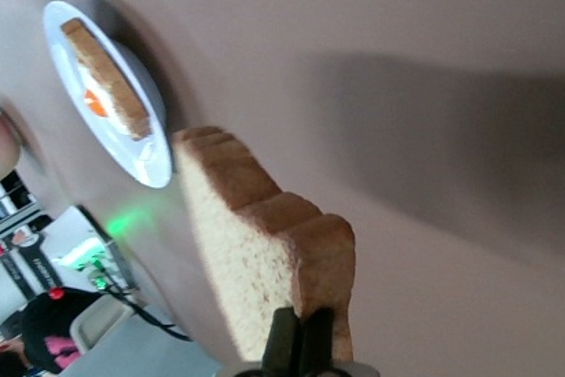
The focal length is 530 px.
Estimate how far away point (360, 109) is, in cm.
33.7
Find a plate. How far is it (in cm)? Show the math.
Position in the image: (146, 158)
Opposite edges: (51, 3), (171, 175)
Span in pixels = √((171 - 51)² + (175 - 3)²) = 210 px
Real span ≈ 20.6 cm
Depth = focal length · real span / span in pixels = 530 · 20.6 / 210 = 52.0 cm
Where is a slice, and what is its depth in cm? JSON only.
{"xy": [274, 252], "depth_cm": 15.7}
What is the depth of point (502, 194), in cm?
29.2
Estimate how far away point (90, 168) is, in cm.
94.4
